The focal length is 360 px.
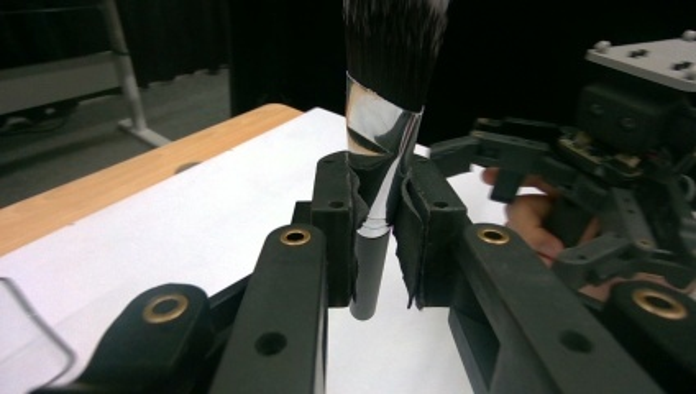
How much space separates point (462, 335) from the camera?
0.269 ft

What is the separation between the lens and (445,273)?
0.291ft

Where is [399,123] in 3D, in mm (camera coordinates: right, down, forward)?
(13, -18, 87)

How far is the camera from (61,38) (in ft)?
5.041

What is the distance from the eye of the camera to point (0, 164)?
1442mm

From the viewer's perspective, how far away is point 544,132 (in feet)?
0.770

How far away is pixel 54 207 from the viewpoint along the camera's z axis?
381 mm

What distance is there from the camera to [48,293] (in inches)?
10.93

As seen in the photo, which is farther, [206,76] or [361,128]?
[206,76]

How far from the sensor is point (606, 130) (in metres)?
0.205

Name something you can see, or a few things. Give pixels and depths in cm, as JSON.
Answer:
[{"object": "make-up brush", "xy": [381, 122], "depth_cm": 8.7}]

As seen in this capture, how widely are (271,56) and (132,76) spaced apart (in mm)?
679

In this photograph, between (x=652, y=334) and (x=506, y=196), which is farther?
(x=506, y=196)

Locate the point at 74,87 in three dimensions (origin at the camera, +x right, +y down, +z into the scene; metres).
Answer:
(-1.123, -0.450, 1.451)

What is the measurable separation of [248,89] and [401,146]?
54.83 inches

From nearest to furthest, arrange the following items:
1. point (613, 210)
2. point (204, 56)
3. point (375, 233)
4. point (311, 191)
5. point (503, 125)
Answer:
point (375, 233), point (613, 210), point (503, 125), point (311, 191), point (204, 56)

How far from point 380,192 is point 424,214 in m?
0.016

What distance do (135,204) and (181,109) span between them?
5.943ft
